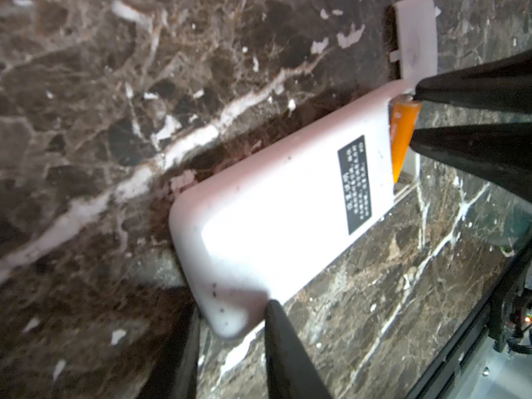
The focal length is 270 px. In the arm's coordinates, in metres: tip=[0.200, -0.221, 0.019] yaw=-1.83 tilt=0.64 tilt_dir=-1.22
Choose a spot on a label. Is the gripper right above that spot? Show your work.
Label: at (355, 184)
Going straight down, the gripper lands at: (226, 316)
Error right in the image ≈ 0.056 m
Error up in the image ≈ 0.040 m
Image right, in the arm's axes = (cos(yaw), sin(yaw)) = (cos(-1.83), sin(-1.83)) = (-0.256, -0.967)
Image up, in the arm's axes = (-sin(yaw), cos(yaw)) = (0.967, -0.256)
Move = error right · image right + error up · image up = 0.056 · (-0.256, -0.967) + 0.040 · (0.967, -0.256) = (0.024, -0.064) m
Goal = tip + move = (0.200, -0.221) + (0.024, -0.064) = (0.224, -0.285) m
Length of the move = √(0.024² + (-0.064)²) = 0.068 m
Lined up (within 0.02 m)? 0.068 ≥ 0.02, so no
